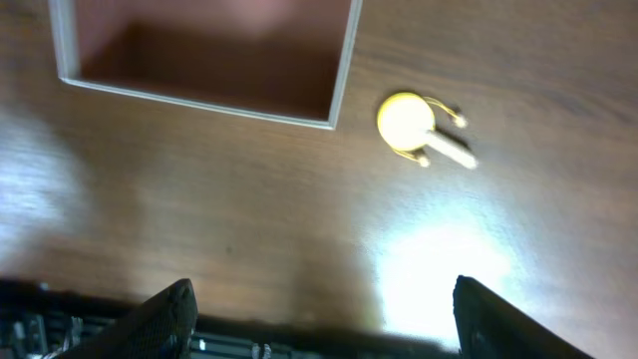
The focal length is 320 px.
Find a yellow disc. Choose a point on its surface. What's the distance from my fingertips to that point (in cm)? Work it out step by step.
Where the fingertips would meet: at (315, 297), depth ≈ 9.5 cm
Yellow disc: at (406, 115), depth ≈ 31.6 cm
Ahead = object depth − fingertip depth = 31.6 − 9.5 = 22.1 cm
Right of the fingertips ≈ 8.8 cm
Down from the fingertips ≈ -9.6 cm
Straight-line distance = √(ahead² + right² + down²) = √(22.1² + 8.8² + (-9.6)²) = 25.7 cm
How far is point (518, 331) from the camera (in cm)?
6.4
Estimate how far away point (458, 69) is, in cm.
30.4
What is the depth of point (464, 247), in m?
0.36
